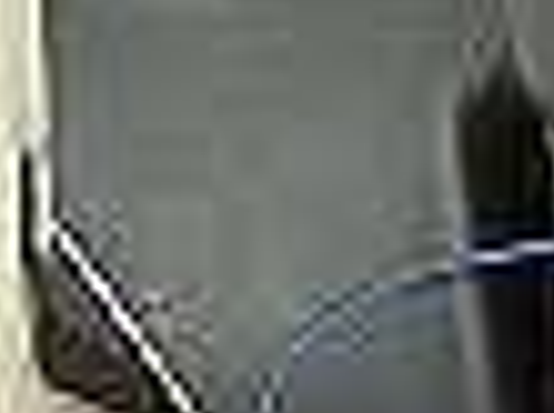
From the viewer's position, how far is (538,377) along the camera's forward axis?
422 mm

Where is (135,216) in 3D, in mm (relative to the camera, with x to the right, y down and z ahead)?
(-63, 4, 421)

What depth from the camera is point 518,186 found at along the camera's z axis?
17.15 inches

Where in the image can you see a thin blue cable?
(498, 256)

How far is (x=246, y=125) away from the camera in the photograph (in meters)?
0.43

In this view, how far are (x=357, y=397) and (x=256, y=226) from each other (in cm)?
8.8

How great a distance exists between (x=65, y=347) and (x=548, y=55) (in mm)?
288

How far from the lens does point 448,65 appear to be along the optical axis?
44.3 centimetres

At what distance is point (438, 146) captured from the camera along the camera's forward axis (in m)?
0.44

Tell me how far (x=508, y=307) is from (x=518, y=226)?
0.04 metres

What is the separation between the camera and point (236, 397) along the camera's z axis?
0.41m

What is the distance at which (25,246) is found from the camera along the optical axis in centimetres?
42.7

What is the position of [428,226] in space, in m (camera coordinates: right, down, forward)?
(0.071, 0.009, 0.429)

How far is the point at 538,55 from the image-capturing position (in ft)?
1.59

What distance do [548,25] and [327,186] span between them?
0.543 feet
